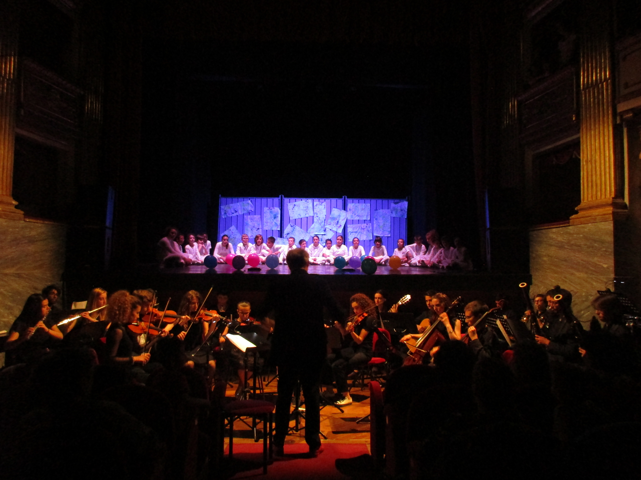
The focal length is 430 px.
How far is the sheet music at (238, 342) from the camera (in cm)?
394.9
